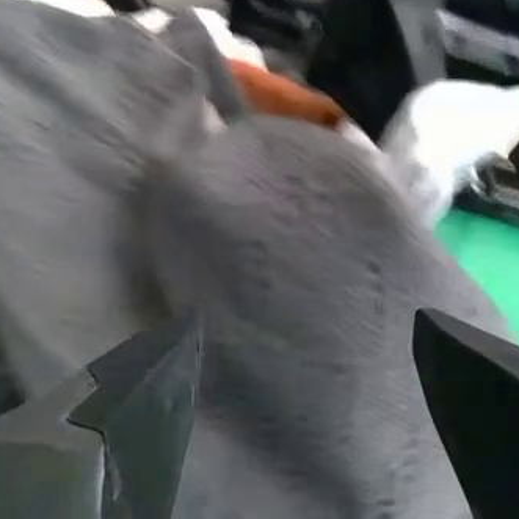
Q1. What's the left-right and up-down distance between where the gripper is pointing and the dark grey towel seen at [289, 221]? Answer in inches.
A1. 0.1 to the left; 0.1 up

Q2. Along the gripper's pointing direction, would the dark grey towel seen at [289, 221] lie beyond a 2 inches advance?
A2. yes

